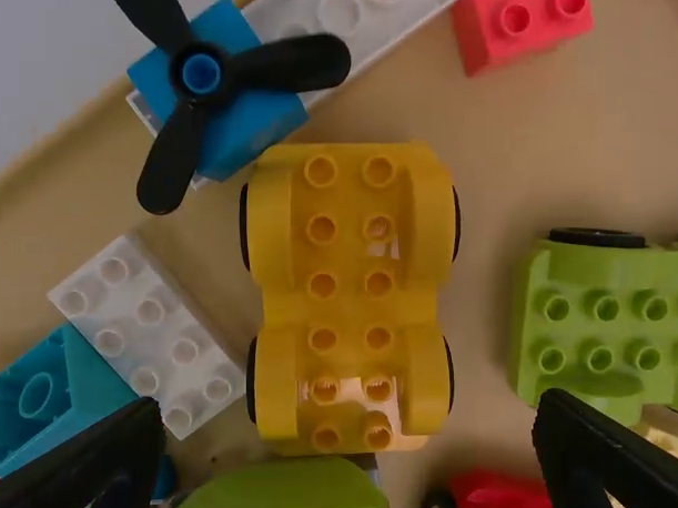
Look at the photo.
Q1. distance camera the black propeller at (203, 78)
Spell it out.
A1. one hundred six millimetres

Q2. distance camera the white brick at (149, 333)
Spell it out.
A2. one hundred forty millimetres

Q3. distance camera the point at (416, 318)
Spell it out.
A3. one hundred thirty millimetres

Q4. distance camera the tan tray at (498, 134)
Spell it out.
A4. one hundred forty-eight millimetres

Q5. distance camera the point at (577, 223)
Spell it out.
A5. one hundred fifty-three millimetres

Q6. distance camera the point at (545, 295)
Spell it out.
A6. one hundred thirty-four millimetres

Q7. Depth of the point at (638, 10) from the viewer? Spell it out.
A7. one hundred forty-four millimetres

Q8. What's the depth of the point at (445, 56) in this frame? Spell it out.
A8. one hundred forty-four millimetres

